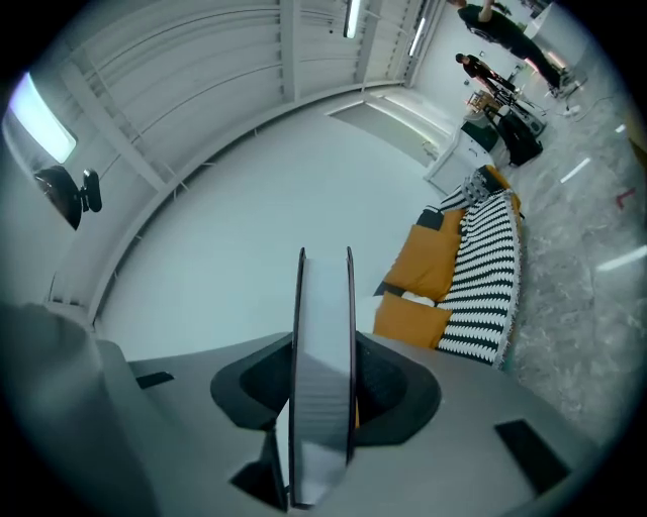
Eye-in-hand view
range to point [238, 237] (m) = 1.067
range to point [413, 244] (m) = 0.957
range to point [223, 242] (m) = 1.048
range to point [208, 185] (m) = 1.219
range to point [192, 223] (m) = 1.086
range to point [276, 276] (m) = 1.000
